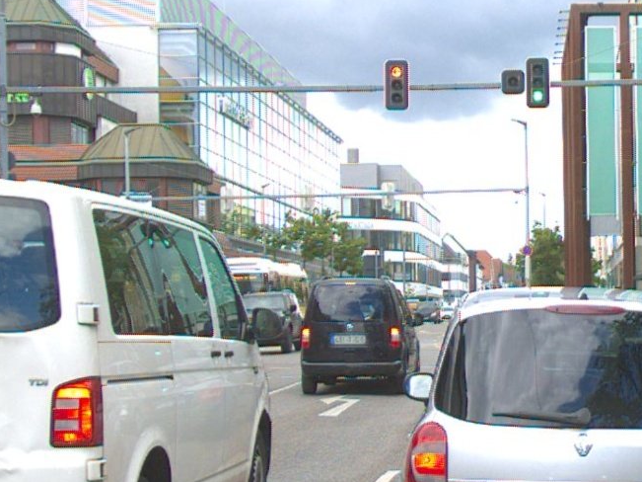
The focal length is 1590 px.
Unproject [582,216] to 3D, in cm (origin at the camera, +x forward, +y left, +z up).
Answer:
(6394, -1053, 98)

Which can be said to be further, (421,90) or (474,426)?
(421,90)

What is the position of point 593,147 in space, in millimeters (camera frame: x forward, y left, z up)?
(64108, -11001, 3645)

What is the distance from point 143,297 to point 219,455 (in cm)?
130

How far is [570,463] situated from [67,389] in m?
2.08

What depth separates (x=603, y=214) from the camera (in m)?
64.0

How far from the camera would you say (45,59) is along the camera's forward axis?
81.2m

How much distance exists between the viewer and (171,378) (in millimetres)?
7981

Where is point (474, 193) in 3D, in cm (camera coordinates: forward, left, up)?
(6517, -626, 190)

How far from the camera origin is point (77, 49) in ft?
270

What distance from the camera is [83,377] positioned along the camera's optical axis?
6824mm

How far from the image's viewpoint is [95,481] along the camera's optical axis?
6.82 meters

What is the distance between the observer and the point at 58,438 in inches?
267

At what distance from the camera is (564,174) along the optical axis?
77829mm

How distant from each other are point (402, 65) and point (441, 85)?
92cm

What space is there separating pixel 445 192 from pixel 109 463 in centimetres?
5866

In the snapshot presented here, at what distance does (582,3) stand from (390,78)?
31172mm

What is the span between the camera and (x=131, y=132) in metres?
75.9

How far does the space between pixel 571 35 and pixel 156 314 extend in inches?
2360

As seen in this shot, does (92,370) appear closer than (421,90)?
Yes
